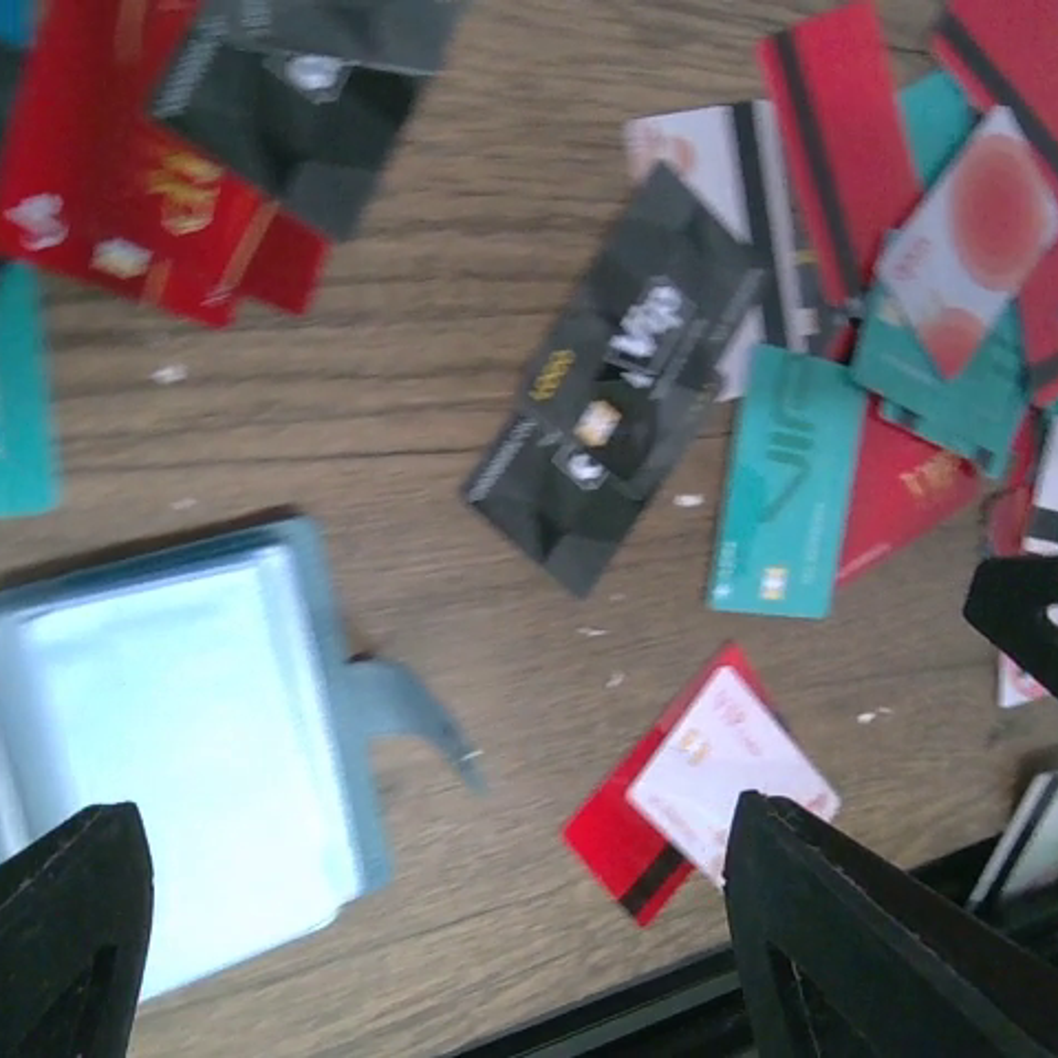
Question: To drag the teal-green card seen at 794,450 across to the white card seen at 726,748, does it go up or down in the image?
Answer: Down.

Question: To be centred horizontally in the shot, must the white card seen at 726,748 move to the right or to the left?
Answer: Left.

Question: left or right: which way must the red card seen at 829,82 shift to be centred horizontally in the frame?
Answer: Left.

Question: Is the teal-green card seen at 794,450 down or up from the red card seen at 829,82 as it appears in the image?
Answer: Down.

